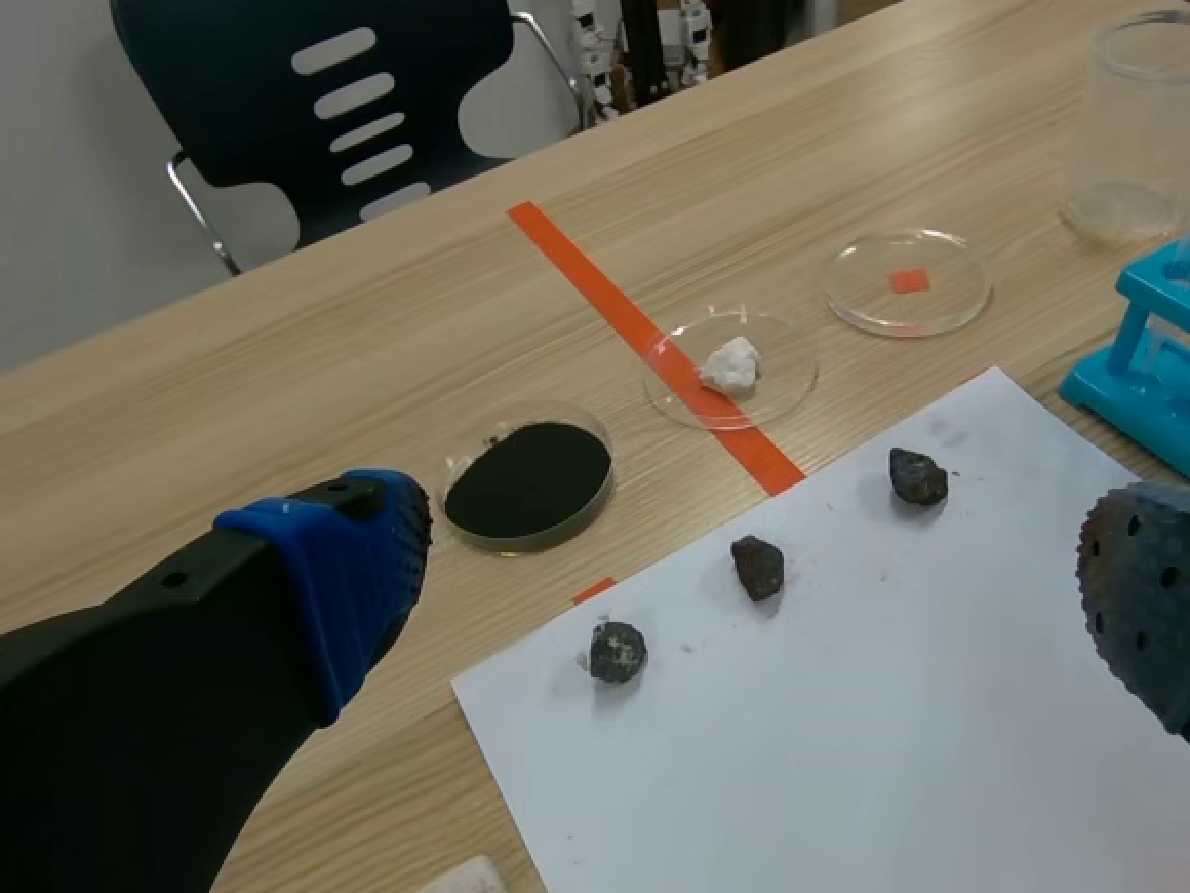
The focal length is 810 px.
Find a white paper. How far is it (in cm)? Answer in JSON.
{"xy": [887, 777], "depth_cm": 28.7}
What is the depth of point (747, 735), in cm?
30.2
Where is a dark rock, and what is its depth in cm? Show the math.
Pixel: (918, 479)
Opposite edges: (891, 477), (946, 477)
Size in pixels = 946 - 891 = 55 px
Physical size ≈ 2.5 cm
Distance = focal length * physical size / size in pixels = 810 * 2.5 / 55 = 36.8 cm
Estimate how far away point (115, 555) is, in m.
0.40
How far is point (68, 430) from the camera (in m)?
0.47
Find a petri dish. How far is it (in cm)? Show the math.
Pixel: (899, 284)
Opposite edges: (823, 282), (992, 282)
Size in pixels = 992 - 823 = 169 px
Physical size ≈ 9.3 cm
Distance = focal length * physical size / size in pixels = 810 * 9.3 / 169 = 44.6 cm
